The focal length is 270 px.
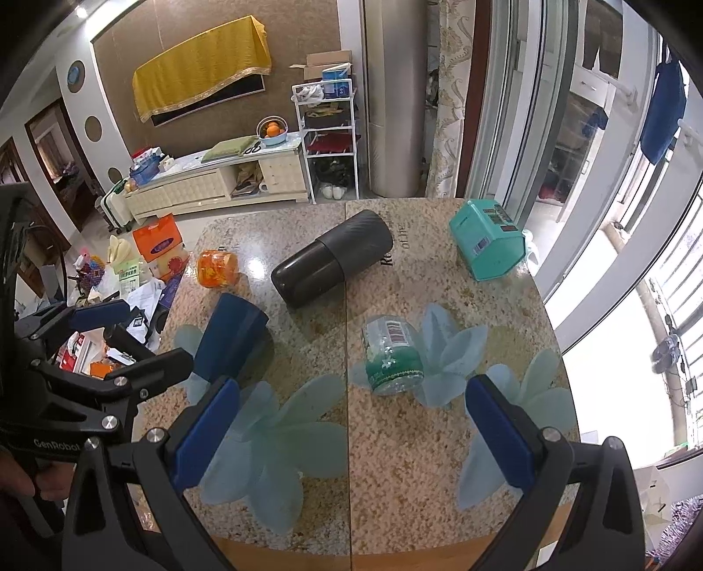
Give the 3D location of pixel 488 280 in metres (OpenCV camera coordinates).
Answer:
(0.220, -0.031, 0.404)

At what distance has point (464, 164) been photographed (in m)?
1.389

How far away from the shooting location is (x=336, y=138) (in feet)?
5.159

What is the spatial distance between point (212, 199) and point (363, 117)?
124.7cm

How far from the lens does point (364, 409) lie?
1.016 feet

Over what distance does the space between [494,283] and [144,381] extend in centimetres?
45.5

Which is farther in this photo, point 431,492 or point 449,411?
point 449,411

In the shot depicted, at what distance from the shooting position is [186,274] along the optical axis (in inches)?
18.02

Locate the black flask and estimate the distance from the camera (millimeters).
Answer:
(332, 264), 361 millimeters

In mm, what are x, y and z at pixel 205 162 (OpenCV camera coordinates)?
(-1040, -956, 1503)

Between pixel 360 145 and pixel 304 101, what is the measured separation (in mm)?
465

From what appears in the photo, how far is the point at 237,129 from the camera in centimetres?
162.6

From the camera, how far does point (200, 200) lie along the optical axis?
1.755 metres

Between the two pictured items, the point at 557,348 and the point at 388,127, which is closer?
the point at 557,348

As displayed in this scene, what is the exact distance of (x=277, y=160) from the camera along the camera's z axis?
4.928 feet

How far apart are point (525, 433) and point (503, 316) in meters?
0.345

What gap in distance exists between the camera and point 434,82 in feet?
3.838
